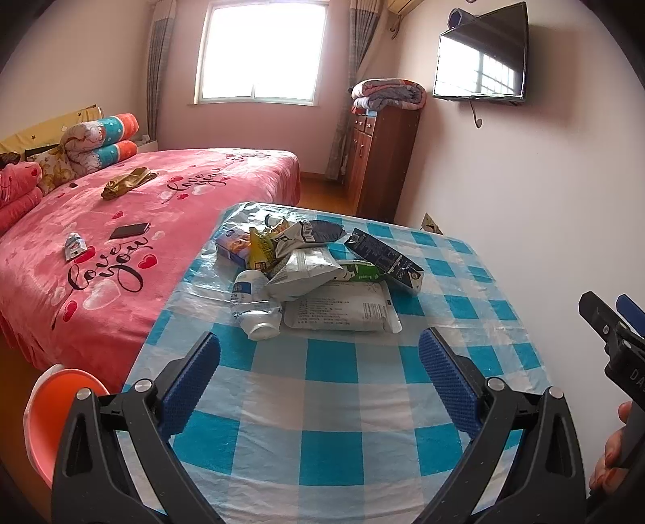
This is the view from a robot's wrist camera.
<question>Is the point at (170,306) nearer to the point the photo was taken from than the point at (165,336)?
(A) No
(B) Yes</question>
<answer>A</answer>
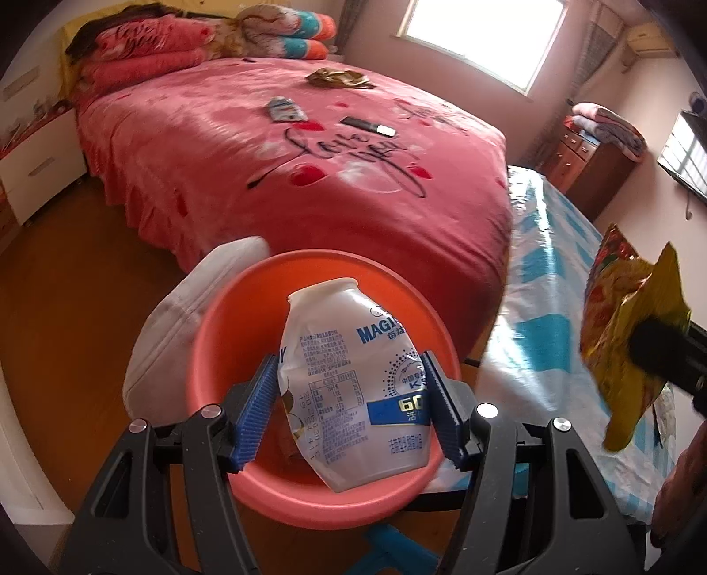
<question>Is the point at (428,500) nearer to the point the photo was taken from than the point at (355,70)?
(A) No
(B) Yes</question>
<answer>B</answer>
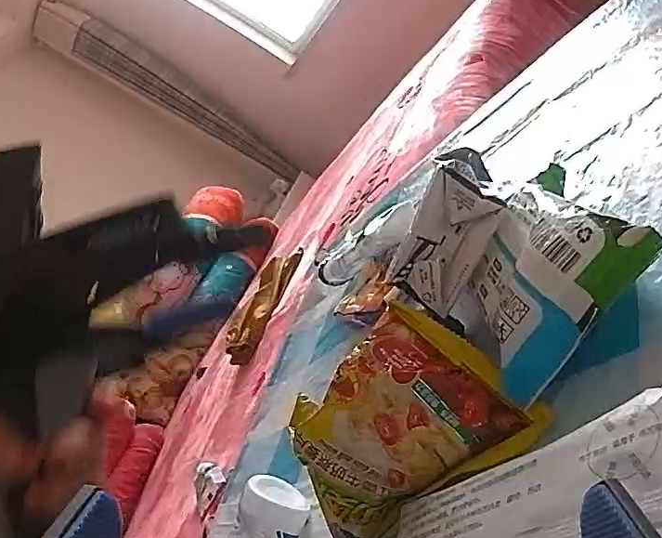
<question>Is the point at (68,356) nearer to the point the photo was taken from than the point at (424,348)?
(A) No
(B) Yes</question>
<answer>A</answer>
